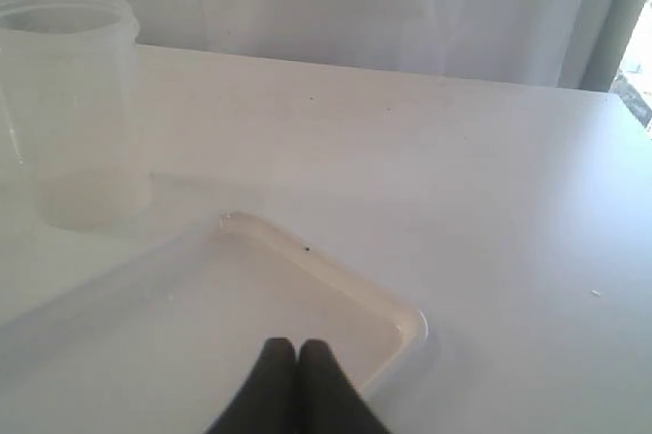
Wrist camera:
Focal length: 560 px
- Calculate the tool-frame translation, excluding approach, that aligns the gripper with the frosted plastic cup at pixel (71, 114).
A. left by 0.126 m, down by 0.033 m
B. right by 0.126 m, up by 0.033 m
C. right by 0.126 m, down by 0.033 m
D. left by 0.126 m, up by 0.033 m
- D
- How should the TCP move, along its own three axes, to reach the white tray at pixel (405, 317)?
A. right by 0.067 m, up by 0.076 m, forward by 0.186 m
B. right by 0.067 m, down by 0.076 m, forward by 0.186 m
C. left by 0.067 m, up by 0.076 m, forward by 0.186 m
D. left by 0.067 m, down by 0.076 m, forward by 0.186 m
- B
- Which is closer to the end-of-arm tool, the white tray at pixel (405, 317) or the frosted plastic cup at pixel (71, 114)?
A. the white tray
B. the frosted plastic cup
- A
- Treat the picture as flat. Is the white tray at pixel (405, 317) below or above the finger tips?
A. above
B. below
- A
